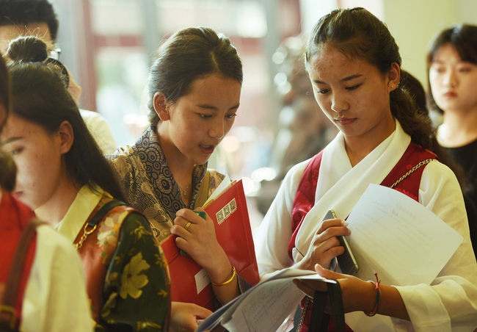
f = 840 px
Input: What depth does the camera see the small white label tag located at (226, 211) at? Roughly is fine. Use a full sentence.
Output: The range from the camera to the small white label tag located at (226, 211) is 4 feet.
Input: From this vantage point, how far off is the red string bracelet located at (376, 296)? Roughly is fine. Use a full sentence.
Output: The z-distance from the camera to the red string bracelet located at (376, 296) is 4 feet.
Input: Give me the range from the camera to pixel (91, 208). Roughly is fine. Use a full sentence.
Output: The camera sees pixel (91, 208) at a depth of 4 feet.
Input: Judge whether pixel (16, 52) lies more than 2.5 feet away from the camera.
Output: Yes.
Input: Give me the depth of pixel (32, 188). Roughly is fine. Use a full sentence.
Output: From where the picture was taken, pixel (32, 188) is about 4 feet away.
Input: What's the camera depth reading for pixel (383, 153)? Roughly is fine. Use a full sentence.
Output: From the look of it, pixel (383, 153) is 5 feet from the camera.
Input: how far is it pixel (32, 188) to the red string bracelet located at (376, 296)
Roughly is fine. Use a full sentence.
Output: The direct distance between pixel (32, 188) and the red string bracelet located at (376, 296) works out to 2 feet.
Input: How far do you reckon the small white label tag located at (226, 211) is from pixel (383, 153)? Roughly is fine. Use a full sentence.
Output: Measured point to point, the small white label tag located at (226, 211) and pixel (383, 153) are 1 foot apart.
